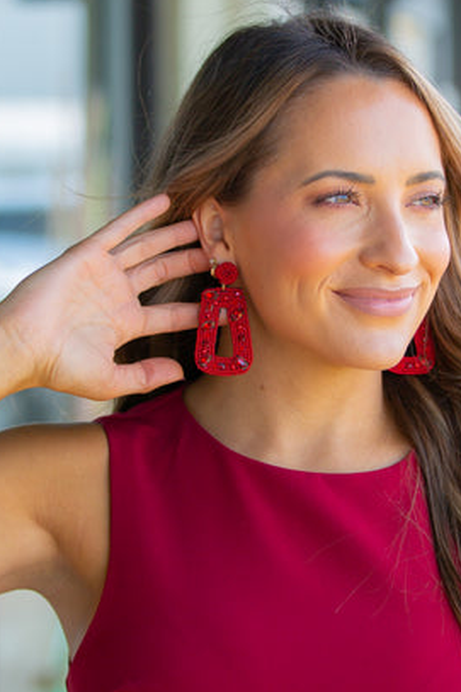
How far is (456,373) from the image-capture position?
6.19 ft

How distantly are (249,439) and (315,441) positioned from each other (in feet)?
0.25

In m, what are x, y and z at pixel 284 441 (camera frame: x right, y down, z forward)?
(0.06, 0.11, 1.75)

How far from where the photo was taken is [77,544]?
1.67 meters

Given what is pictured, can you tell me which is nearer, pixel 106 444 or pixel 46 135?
pixel 106 444

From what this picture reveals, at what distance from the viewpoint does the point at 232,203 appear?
5.77ft

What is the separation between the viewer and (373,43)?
1745mm

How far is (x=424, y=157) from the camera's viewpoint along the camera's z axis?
1.69 meters

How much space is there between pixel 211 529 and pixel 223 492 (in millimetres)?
55

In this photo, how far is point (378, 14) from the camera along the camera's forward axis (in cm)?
536

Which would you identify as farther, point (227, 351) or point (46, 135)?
point (46, 135)

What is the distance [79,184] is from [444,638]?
2.00m

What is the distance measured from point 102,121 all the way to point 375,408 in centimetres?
194

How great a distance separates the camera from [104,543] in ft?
5.46

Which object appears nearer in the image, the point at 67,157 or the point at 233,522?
the point at 233,522

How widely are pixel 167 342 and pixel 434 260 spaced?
377 millimetres

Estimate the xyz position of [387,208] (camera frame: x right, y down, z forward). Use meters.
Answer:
(0.17, -0.15, 1.65)

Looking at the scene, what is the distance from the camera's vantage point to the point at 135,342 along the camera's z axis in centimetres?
190

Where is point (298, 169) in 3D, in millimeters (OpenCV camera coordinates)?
(73, -189, 1678)

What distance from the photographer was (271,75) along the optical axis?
1.72 meters

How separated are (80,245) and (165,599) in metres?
0.41
